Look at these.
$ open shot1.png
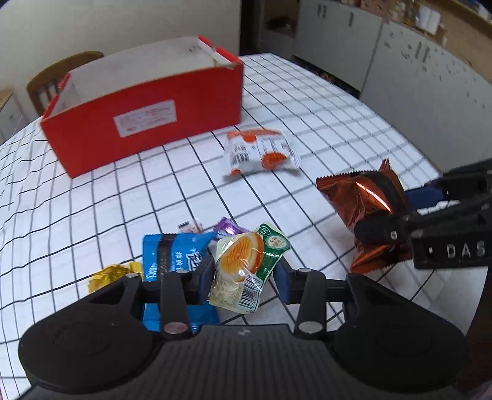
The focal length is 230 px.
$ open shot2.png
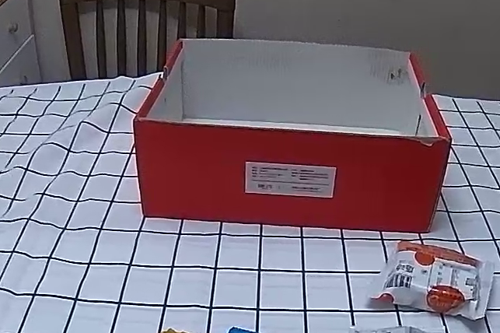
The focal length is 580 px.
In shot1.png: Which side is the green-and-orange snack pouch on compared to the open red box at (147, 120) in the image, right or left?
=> Right
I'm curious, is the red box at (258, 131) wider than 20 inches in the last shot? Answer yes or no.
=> No
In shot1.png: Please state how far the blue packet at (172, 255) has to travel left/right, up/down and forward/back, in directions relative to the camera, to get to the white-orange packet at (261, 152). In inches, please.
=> Right: 3.2 inches, then up: 4.2 inches, then forward: 3.5 inches
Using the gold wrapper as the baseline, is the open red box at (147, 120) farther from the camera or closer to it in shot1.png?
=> Farther
